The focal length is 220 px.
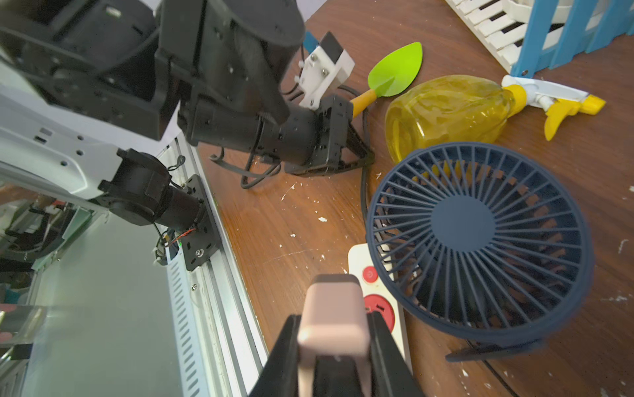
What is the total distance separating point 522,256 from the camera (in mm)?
131

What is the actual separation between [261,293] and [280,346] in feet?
0.84

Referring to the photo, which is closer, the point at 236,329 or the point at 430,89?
the point at 430,89

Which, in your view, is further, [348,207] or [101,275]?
[101,275]

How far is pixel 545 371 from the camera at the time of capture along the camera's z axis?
168mm

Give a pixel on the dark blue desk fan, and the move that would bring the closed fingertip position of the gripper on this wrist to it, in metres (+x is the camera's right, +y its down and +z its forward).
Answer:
[480,241], offset (0.093, -0.027, 0.041)

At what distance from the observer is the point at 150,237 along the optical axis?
1.504 ft

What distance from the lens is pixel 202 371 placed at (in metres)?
0.29

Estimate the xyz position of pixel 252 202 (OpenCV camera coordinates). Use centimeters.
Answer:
(-12.9, 0.5, 38.1)

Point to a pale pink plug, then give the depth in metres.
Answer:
(331,302), 0.084 metres

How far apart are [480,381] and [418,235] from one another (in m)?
0.14

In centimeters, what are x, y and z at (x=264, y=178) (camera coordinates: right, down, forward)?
(-11.0, -3.5, 38.6)

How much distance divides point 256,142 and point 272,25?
0.09 m

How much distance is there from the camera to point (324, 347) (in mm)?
72

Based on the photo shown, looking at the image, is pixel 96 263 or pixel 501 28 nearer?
pixel 501 28

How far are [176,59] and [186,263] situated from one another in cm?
32.2

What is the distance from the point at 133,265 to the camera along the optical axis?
44.5cm

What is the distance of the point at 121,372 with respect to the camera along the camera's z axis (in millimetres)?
348

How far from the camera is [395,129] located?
23.5cm
